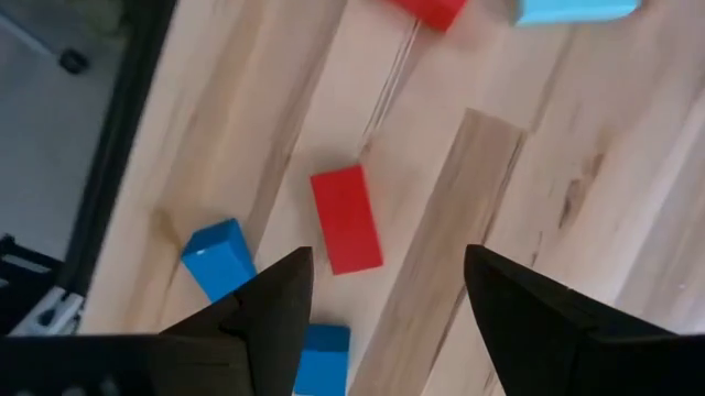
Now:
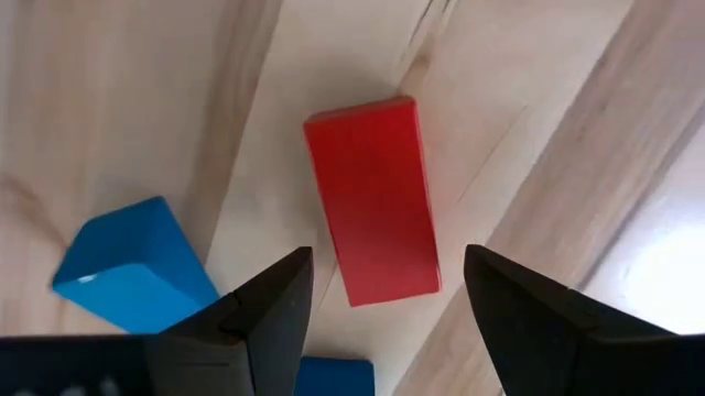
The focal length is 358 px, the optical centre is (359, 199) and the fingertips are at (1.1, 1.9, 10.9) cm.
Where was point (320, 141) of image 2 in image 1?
[318, 186]
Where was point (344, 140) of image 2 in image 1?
[330, 185]
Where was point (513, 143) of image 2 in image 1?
[415, 190]
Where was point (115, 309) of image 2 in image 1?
[206, 276]
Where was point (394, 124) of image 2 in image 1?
[354, 178]
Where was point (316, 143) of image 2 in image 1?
[316, 187]
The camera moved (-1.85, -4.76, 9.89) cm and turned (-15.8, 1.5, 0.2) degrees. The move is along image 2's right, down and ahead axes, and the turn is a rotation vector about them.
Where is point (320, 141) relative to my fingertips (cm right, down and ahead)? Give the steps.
Match in image 1: (318, 186)
Lens distortion: small
With the camera's turn undone = (318, 186) rotated by (15.8, -1.5, -0.2) degrees = (306, 83)
Shift in y = 83 − 141 = -58 px
Pixels from centre = 83 − 199 = -116 px
Depth = (focal length × move down − pixels from centre × move ahead) / shift = (358 × (-4.76) − (-116) × 9.89) / (-58) = (-1704.08 − (-1147.24)) / (-58) = -556.84 / (-58) = 9.6 cm
Right of the camera = (x − centre x) × depth / focal length = (320 − 359) × 9.6 / 358 = -1.0 cm
Down from the camera = (y − centre y) × depth / focal length = (141 − 199) × 9.6 / 358 = -1.6 cm
From the fingertips = (right, down, depth) − fingertips = (-1.0, -1.6, 9.6) − (1.1, 1.9, 10.9) = (-2.1, -3.5, -1.3) cm
If I closed now, would that point be between the fingertips? no
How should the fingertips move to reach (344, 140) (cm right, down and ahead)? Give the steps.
Match in image 1: (330, 185)
Lens distortion: small
With the camera's turn undone = (330, 185) rotated by (15.8, -1.5, -0.2) degrees = (319, 82)
Shift in y = 82 − 140 = -58 px
Pixels from centre = 82 − 199 = -117 px
Depth = (focal length × move down − pixels from centre × move ahead) / shift = (358 × (-4.76) − (-117) × 9.89) / (-58) = (-1704.08 − (-1157.13)) / (-58) = -546.95 / (-58) = 9.4 cm
Right of the camera = (x − centre x) × depth / focal length = (344 − 359) × 9.4 / 358 = -0.4 cm
Down from the camera = (y − centre y) × depth / focal length = (140 − 199) × 9.4 / 358 = -1.5 cm
From the fingertips = (right, down, depth) − fingertips = (-0.4, -1.5, 9.4) − (1.1, 1.9, 10.9) = (-1.5, -3.4, -1.5) cm
If I closed now, would that point be between the fingertips? no
